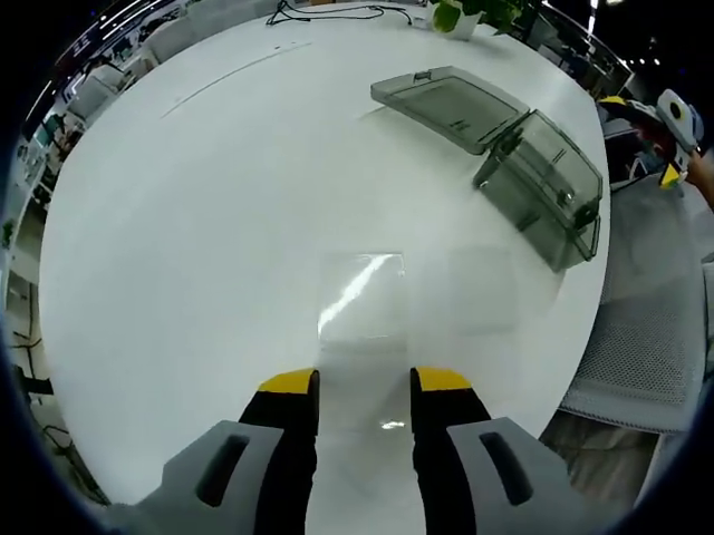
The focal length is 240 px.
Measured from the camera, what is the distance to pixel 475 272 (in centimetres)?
14.9

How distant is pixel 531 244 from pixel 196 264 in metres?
0.261

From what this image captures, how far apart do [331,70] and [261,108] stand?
0.378 feet

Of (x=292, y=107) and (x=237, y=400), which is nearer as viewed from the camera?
(x=237, y=400)

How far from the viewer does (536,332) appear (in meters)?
0.138

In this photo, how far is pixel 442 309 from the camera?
14.0 centimetres

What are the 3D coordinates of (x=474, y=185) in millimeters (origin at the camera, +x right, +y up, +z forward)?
(95, 68, 174)

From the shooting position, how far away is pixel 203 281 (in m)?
0.133

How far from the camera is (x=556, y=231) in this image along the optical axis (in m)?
0.128

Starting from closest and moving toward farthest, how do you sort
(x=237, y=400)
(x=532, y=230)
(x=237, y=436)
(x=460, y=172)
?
(x=237, y=436) < (x=237, y=400) < (x=532, y=230) < (x=460, y=172)

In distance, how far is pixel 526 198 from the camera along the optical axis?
136mm

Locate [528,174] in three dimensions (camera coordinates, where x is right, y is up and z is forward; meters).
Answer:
(0.114, 0.063, 0.123)

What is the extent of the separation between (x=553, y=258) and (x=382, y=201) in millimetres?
151

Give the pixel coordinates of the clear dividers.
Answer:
(363, 293)

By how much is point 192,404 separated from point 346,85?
0.334m

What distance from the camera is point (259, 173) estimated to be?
163 millimetres

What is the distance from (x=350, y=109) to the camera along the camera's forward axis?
7.66 inches

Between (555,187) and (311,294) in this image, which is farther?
(555,187)
